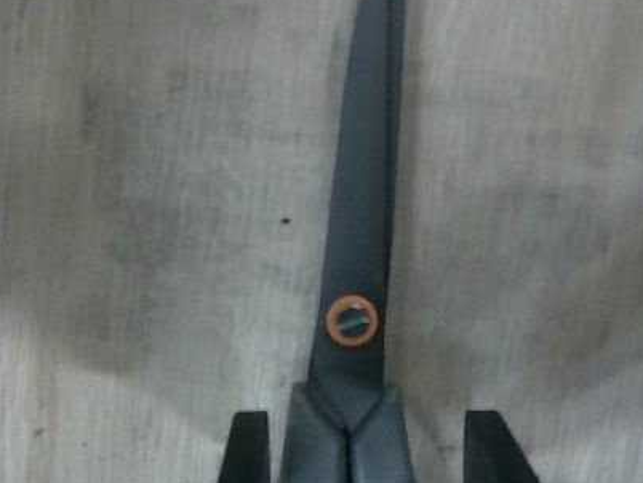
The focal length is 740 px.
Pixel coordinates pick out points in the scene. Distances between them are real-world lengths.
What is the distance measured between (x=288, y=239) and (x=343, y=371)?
0.03m

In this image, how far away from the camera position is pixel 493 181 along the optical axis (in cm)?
15.0

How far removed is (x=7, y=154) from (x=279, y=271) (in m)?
0.06

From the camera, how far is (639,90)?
147 millimetres

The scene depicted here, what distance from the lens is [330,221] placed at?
0.15 metres

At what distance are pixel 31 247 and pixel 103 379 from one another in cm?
3.2

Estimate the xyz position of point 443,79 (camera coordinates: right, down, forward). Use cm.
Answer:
(2.4, -3.2, 14.8)

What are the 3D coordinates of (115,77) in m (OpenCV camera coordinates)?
(-0.041, -0.033, 0.148)

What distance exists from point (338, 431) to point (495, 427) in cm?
3.0

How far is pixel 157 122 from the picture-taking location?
14.9 centimetres

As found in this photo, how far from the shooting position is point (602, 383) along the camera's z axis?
0.16 metres

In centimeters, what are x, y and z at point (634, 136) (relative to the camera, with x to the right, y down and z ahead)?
(6.3, -2.1, 14.9)

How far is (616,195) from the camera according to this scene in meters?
0.15

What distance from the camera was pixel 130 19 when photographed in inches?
5.77

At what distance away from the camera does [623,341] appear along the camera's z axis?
15.5 centimetres

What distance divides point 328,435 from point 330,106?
0.213 ft

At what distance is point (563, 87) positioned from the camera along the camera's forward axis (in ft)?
0.48

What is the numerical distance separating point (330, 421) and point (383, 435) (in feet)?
0.04
